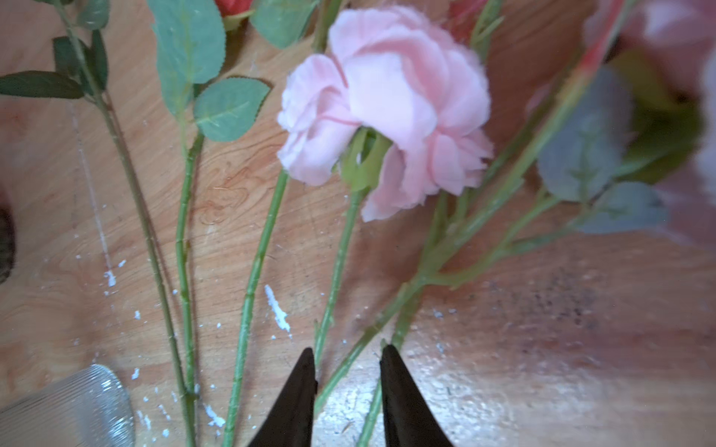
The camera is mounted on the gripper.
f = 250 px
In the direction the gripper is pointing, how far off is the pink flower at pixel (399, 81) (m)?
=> 0.017 meters
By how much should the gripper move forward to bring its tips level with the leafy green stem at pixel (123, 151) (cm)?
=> 14.7 centimeters
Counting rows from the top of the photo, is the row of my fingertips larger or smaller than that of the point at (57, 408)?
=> smaller
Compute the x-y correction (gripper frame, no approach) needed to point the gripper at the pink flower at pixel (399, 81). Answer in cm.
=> right by 1.5 centimeters, up by 8.7 centimeters
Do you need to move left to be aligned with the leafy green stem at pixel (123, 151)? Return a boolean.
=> true
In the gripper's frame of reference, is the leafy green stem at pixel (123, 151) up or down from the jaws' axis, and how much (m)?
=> up by 0.039 meters
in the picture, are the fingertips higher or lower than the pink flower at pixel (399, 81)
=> lower
